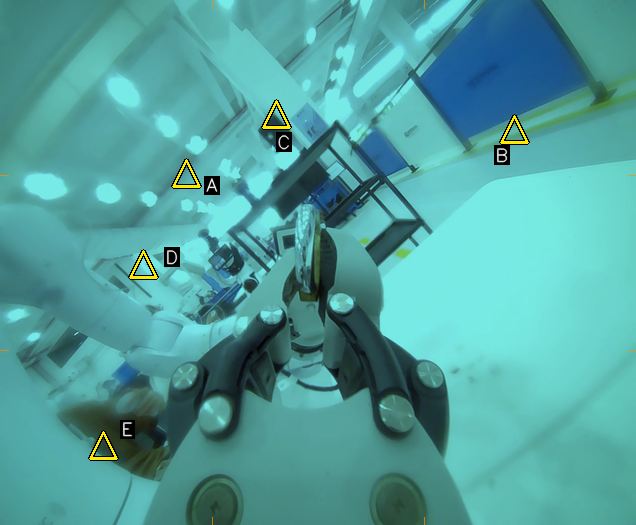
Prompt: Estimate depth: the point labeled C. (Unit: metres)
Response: 3.42m

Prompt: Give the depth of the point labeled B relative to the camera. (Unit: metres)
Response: 2.27m

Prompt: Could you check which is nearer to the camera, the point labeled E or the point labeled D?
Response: the point labeled E

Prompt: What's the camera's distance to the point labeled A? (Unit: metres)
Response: 5.31m

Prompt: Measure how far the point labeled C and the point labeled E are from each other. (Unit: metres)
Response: 3.80m

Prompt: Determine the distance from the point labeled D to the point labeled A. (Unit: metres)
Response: 2.21m

